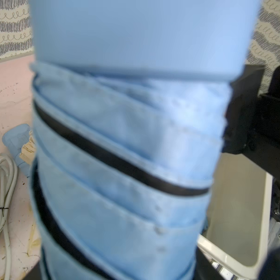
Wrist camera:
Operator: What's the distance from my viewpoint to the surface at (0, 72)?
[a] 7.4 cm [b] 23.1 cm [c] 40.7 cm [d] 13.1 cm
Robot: c
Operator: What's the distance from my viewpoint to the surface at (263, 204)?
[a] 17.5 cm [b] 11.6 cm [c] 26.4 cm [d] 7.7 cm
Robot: c
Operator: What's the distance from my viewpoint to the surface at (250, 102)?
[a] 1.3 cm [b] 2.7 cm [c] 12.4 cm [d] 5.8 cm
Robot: c
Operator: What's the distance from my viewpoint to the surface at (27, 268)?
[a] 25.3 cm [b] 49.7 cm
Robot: a
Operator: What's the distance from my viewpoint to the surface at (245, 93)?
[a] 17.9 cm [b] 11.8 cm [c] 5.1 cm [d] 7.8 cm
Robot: b
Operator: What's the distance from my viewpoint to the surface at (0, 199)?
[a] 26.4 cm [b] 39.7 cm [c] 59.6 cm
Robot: a
